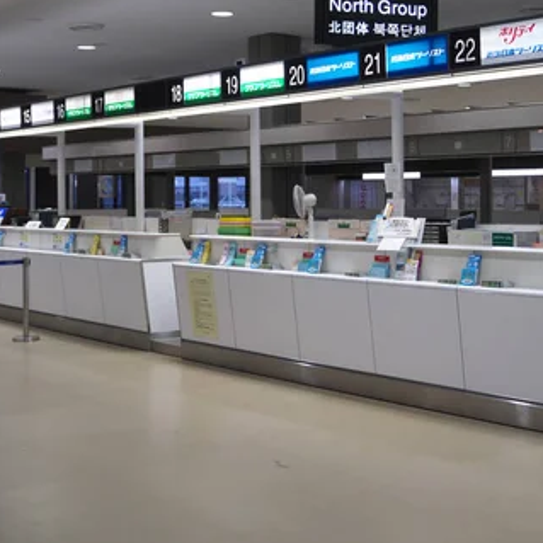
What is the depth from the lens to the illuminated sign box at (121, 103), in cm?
1143.8
